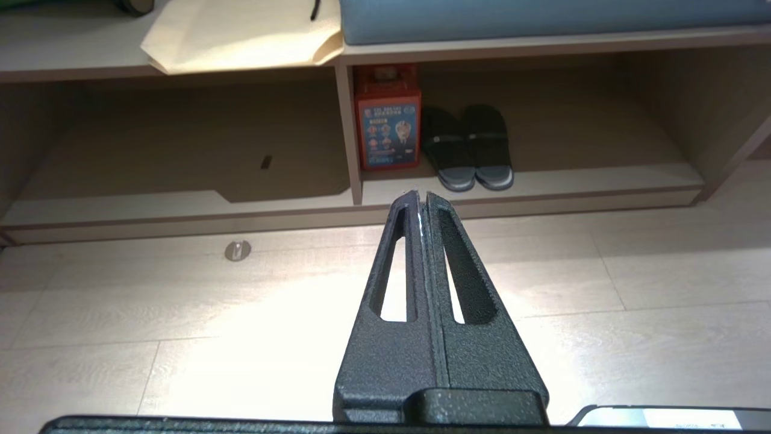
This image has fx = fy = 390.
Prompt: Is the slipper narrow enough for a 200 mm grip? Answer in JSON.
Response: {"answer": true}

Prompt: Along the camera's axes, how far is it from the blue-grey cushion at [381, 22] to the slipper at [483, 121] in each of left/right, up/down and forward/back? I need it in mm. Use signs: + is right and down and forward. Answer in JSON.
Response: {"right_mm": 247, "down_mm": 50, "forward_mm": 384}

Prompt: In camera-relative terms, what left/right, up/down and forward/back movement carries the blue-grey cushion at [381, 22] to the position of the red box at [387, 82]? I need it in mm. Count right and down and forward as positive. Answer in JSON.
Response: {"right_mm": 8, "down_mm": 10, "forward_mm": 225}

